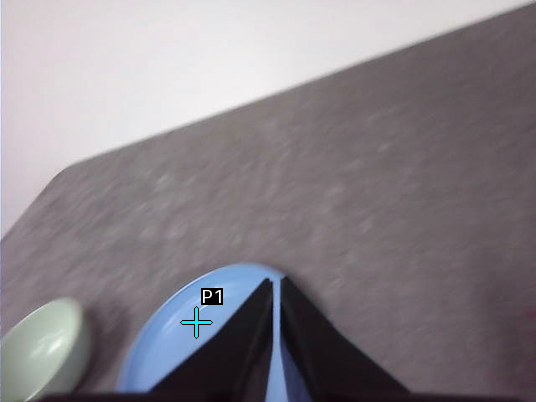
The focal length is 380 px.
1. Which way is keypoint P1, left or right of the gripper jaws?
Left
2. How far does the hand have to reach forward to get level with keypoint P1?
226 mm
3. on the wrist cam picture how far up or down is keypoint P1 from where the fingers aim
Down: 197 mm
